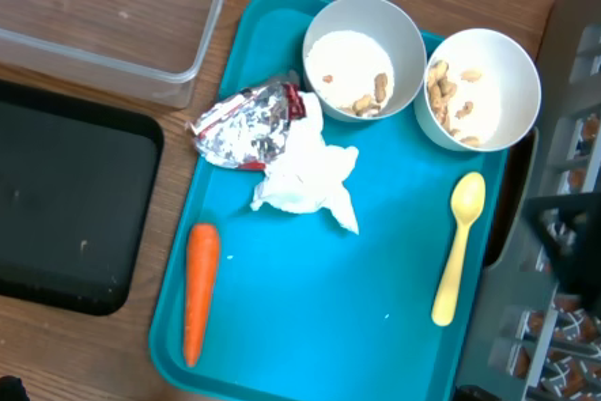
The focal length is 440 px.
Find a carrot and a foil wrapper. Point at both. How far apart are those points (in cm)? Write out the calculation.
Carrot: pixel (203, 245), depth ≈ 40.8 cm
Foil wrapper: pixel (242, 129), depth ≈ 41.3 cm
Gap across the image ≈ 11.4 cm
Depth gap = 41.3 − 40.8 = 0.5 cm
Straight-line distance = √(gap across the image² + depth gap²) = √(11.4² + 0.5²) = 11.4 cm
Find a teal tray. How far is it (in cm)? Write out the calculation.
Pixel: (329, 354)
Edges: (181, 219), (474, 293)
Size in pixels = √((474 − 181)² + (293 − 219)²) = 302 px
Physical size ≈ 30.3 cm
Distance = focal length × physical size / size in pixels = 440 × 30.3 / 302 = 44.1 cm
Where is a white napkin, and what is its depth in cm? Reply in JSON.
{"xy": [299, 188], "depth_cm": 41.5}
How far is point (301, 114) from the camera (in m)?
0.41
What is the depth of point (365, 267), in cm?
44.8
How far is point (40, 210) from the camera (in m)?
0.42
